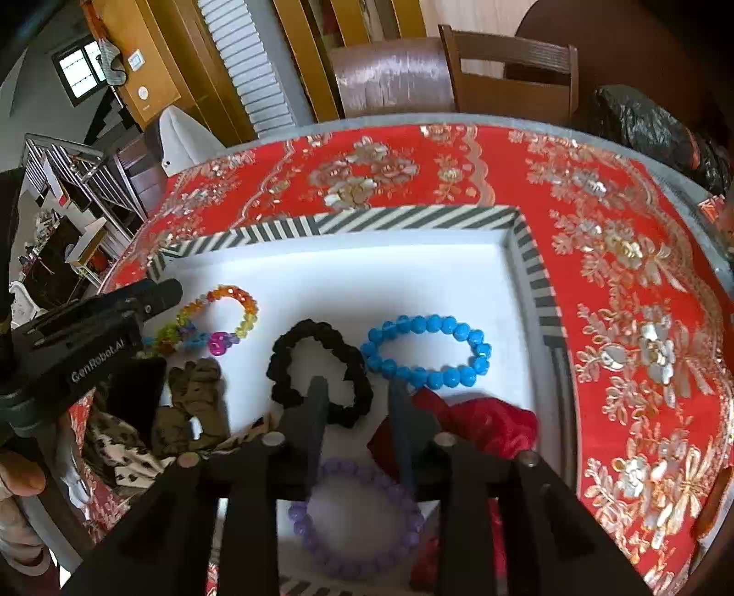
Judge whether the striped tray at 528,257 lies more than 0.07 m away from the camera.
Yes.
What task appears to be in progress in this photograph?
Grippers appear to be being used to handle or sort bracelets and fabric hair accessories in a tray.
Depth order question: does the black scrunchie at 321,362 come after pixel 395,482 going away from the camera?
Yes.
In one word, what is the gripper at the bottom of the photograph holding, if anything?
Nothing
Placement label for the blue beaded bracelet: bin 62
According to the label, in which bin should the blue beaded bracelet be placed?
The blue beaded bracelet should be placed in bin 62.
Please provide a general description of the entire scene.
A white tray with a striped rim rests on a table covered by a red floral cloth, and it contains beaded bracelets and fabric accessories. Dark gripper jaws extend over the tray from the bottom of the view, and another device is visible at the left. Wooden chairs and household furnishings can be seen in the background.
